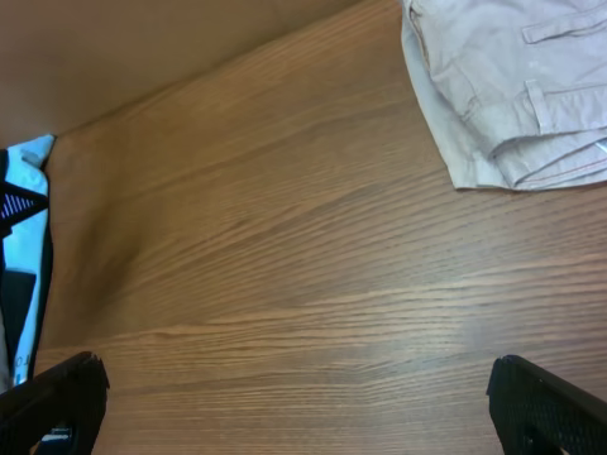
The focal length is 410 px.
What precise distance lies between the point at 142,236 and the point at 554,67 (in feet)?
1.78

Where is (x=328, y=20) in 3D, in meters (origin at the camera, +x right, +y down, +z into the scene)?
(0.034, -0.280, 0.553)

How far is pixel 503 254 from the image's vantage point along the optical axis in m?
0.40

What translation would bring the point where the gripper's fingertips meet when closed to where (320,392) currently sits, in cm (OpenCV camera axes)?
(2.0, 14.4, 34.9)

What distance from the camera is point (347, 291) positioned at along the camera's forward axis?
458 mm

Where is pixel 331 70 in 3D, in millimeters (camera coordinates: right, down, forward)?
(37, -205, 533)

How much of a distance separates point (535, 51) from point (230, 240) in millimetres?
393

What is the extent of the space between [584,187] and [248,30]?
0.46m

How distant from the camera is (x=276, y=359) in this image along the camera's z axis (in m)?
0.47

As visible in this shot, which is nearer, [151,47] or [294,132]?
[294,132]

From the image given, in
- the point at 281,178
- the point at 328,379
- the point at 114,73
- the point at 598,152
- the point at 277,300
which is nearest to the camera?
the point at 598,152

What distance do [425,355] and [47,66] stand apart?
63.1cm

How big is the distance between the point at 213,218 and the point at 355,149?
212 millimetres

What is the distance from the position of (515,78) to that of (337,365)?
335mm

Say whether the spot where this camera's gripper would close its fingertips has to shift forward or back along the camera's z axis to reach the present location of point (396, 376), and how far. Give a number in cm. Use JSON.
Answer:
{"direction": "forward", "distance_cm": 32.2}

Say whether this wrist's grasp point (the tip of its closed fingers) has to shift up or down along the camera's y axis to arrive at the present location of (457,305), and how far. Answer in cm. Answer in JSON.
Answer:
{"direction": "down", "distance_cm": 4.3}

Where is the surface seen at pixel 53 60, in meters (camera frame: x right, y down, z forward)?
(-0.352, -0.236, 0.568)

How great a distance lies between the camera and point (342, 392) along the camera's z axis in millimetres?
434

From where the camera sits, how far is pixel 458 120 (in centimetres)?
43.0

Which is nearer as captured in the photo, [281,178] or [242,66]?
[281,178]

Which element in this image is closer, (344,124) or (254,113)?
(344,124)

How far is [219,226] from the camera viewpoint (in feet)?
1.80

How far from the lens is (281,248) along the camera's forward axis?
503 millimetres

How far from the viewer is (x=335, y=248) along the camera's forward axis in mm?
474

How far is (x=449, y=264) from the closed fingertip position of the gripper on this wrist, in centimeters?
35.9

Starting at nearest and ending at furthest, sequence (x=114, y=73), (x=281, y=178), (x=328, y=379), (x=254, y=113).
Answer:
(x=328, y=379) < (x=281, y=178) < (x=254, y=113) < (x=114, y=73)

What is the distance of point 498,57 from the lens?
39.1cm
